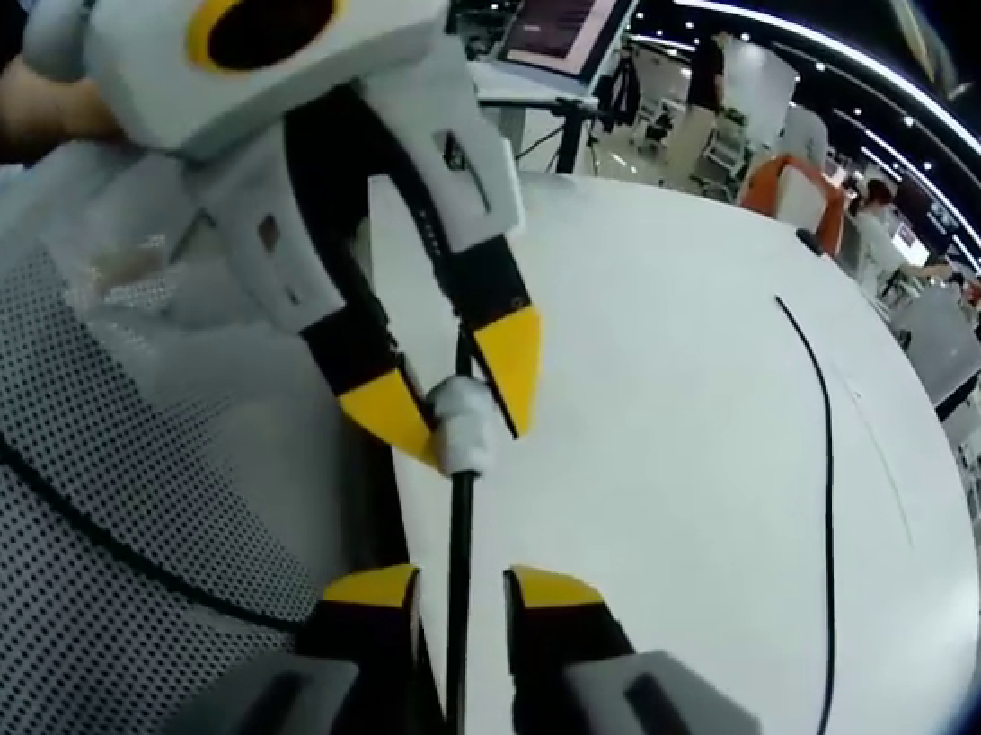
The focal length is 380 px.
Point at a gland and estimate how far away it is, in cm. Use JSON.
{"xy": [464, 426], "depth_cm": 11.9}
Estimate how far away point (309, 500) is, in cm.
20.7
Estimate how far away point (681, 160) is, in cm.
241.7
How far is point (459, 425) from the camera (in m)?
0.119
